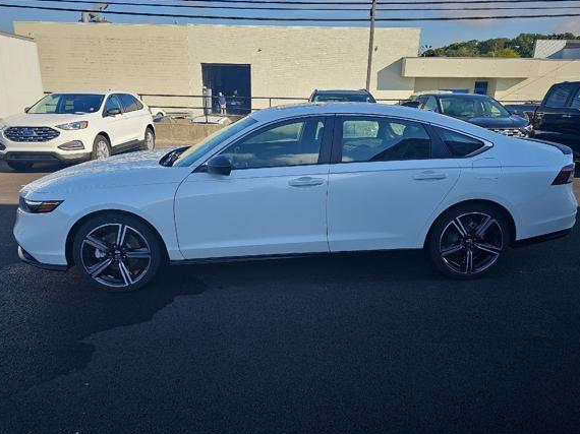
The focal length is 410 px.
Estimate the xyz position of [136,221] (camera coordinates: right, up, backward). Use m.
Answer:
(-1.32, -0.03, -3.52)

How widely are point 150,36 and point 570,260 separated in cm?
3240

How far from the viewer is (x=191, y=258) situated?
3651 mm

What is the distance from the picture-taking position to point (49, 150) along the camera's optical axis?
8.44 meters

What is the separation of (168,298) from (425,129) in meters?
2.78

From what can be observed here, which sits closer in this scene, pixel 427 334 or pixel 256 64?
pixel 427 334

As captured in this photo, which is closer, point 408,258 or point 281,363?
point 281,363

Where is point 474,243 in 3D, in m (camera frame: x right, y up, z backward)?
(1.74, -0.25, -3.87)

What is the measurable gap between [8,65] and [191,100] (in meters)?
21.1

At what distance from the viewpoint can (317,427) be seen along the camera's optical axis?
224 cm

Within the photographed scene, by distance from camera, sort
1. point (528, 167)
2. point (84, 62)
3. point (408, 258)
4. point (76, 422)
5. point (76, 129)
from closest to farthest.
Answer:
1. point (76, 422)
2. point (528, 167)
3. point (408, 258)
4. point (76, 129)
5. point (84, 62)

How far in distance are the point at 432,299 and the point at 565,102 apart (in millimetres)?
8413

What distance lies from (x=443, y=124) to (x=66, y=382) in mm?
3613

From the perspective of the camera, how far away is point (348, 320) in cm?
327

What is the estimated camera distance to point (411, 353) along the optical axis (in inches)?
113

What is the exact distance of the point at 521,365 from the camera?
9.02ft

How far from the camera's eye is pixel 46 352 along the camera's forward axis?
2.86 meters

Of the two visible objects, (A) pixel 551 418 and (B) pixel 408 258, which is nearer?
(A) pixel 551 418

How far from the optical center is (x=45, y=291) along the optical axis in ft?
12.2

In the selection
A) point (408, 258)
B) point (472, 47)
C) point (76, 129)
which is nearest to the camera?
point (408, 258)

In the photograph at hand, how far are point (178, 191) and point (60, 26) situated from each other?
3389 centimetres

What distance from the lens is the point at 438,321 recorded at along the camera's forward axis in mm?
3261

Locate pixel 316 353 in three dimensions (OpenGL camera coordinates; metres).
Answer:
(0.19, -0.95, -2.87)
